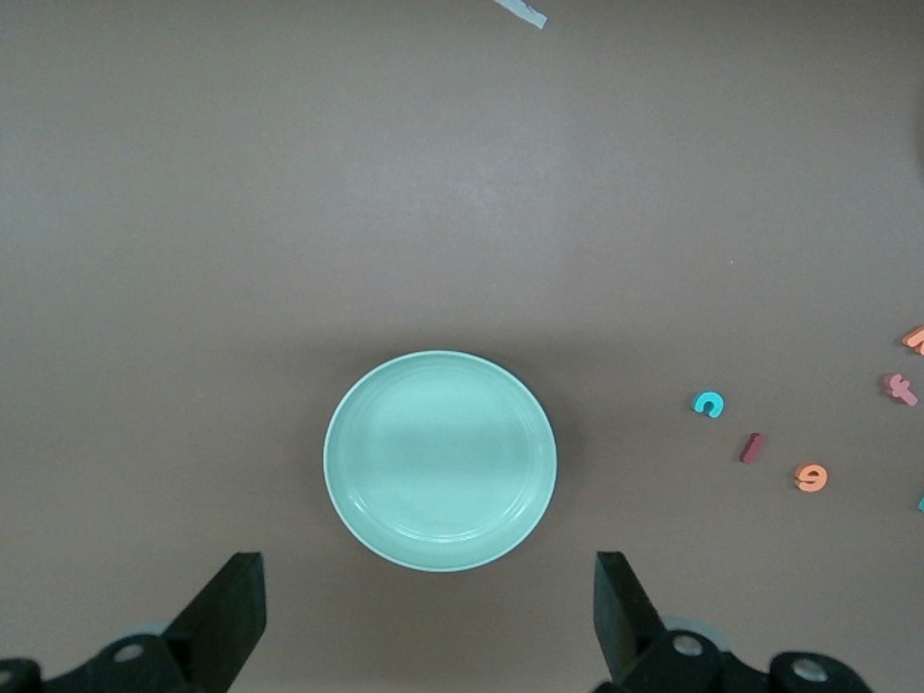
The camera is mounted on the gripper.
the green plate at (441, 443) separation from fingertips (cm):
33.0
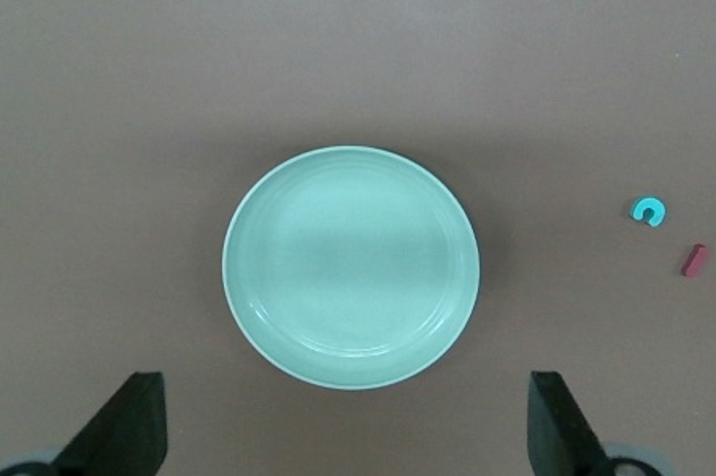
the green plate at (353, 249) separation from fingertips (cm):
32.8
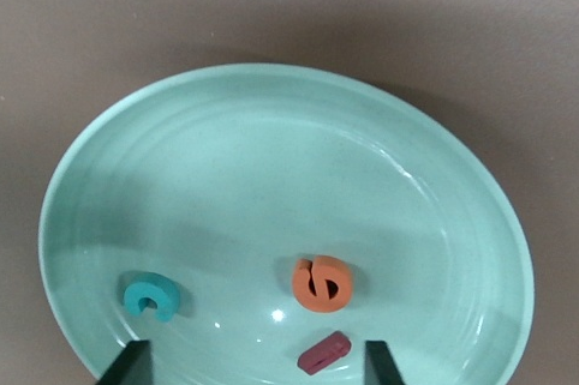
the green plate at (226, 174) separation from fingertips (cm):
7.2
